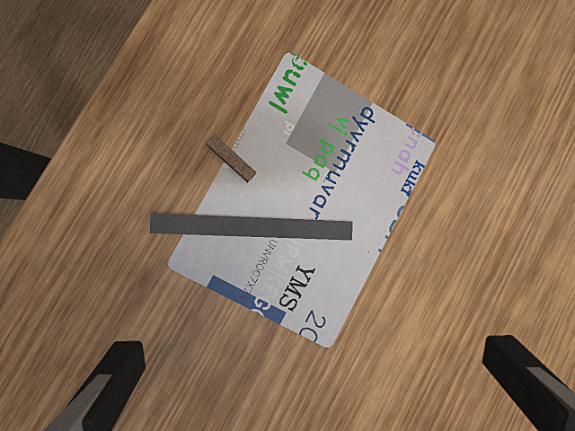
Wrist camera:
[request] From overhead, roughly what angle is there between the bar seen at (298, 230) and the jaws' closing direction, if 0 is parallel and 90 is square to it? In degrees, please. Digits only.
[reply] 3
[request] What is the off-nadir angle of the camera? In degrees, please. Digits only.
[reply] 8
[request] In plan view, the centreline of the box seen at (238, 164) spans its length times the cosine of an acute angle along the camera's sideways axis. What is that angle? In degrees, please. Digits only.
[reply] 42
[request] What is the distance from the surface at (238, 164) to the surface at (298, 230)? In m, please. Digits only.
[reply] 0.101
